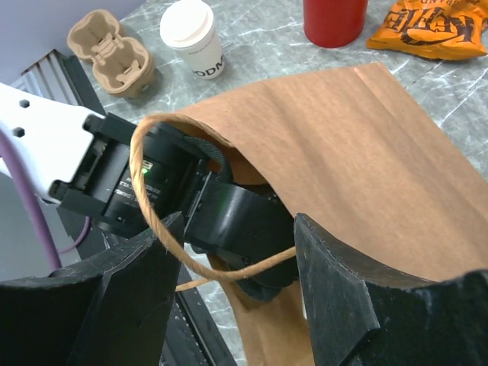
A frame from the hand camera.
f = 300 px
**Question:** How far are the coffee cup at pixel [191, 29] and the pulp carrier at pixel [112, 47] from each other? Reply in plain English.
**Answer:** Straight-line distance, the coffee cup at pixel [191, 29] to the pulp carrier at pixel [112, 47]: 8.0 in.

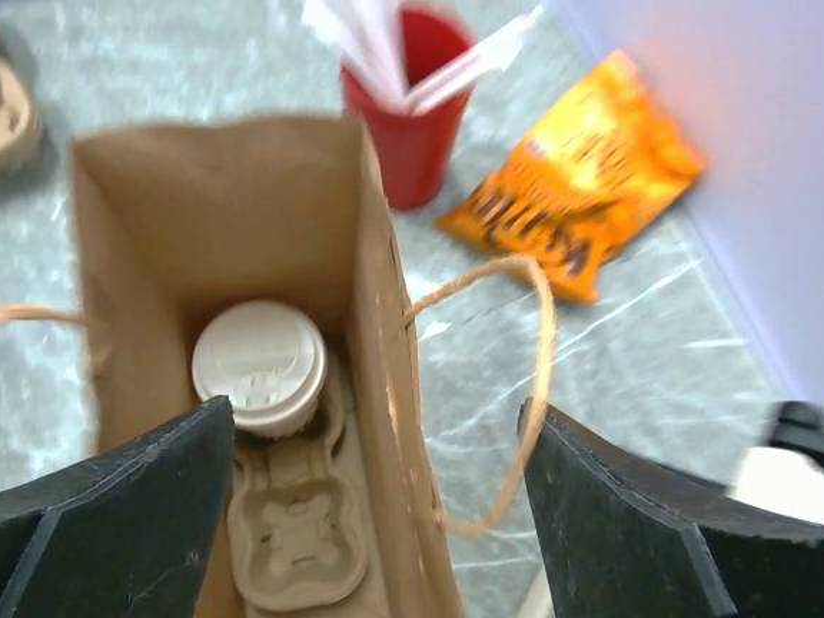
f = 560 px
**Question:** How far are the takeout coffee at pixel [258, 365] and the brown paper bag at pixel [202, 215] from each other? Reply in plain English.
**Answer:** Straight-line distance, the takeout coffee at pixel [258, 365] to the brown paper bag at pixel [202, 215]: 5.0 in.

